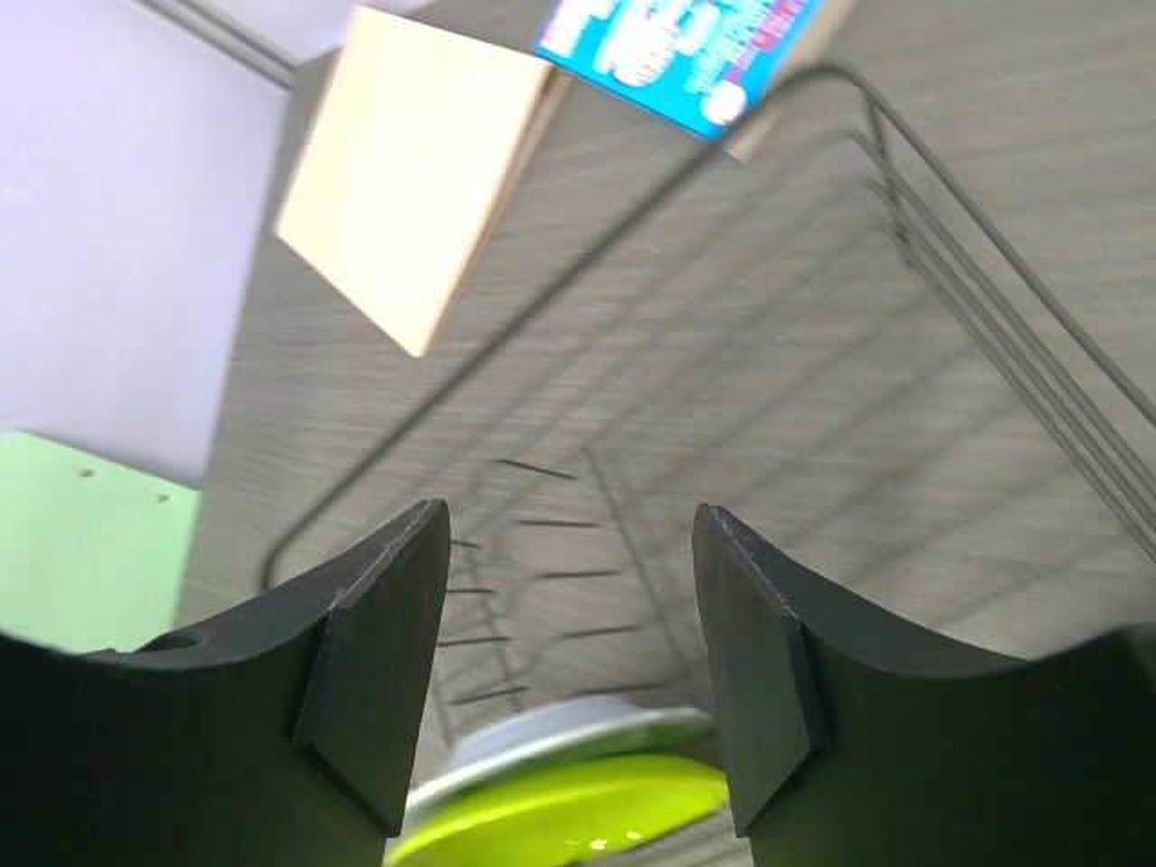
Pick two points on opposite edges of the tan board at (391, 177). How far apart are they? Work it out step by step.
Physical span ≈ 23.4 cm
Endpoints: (335, 286), (465, 38)
Apparent span = √((465 − 335)² + (286 − 38)²) = 280 px
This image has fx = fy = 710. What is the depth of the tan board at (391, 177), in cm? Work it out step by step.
Distance from the camera = focal length × physical span ÷ apparent span = 710 × 23.4 ÷ 280 = 59.3 cm
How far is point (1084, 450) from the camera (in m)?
0.28
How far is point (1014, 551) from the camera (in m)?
0.29
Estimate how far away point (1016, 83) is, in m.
0.32
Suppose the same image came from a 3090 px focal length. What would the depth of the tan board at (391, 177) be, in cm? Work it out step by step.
Distance from the camera = focal length × physical span ÷ apparent span = 3090 × 23.4 ÷ 280 = 258.2 cm
